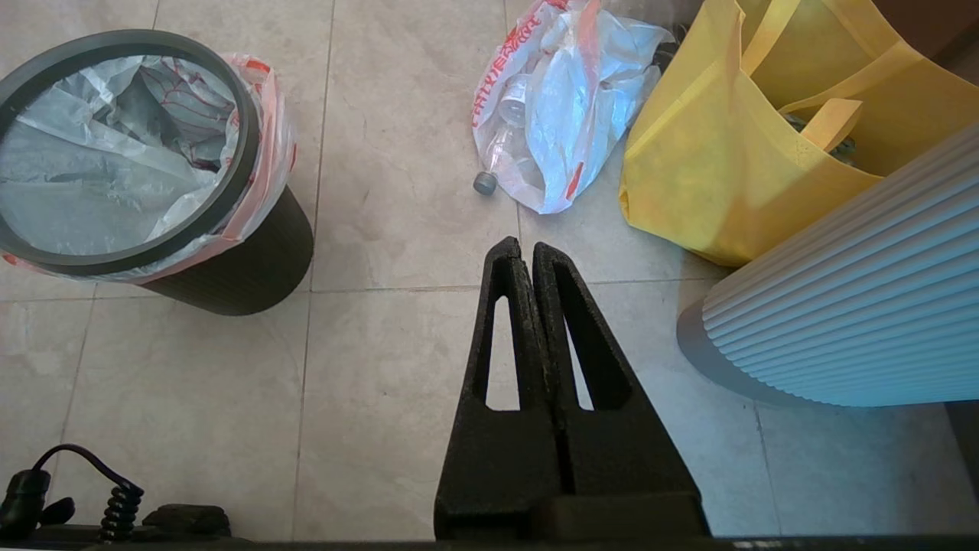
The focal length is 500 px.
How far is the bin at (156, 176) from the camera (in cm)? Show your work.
True size ≈ 25.5 cm
Endpoints: (156, 31), (156, 291)
Size in the image = 291 - 31 = 260 px
Distance from the camera = focal length × true size / size in the image = 500 × 25.5 / 260 = 49.0 cm
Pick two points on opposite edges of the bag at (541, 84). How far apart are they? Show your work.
True size ≈ 21.0 cm
Endpoints: (495, 55), (623, 135)
Size in the image = √((623 - 495)² + (135 - 55)²) = 151 px
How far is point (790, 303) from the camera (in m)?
0.446
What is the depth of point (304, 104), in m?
0.797
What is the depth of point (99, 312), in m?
0.677
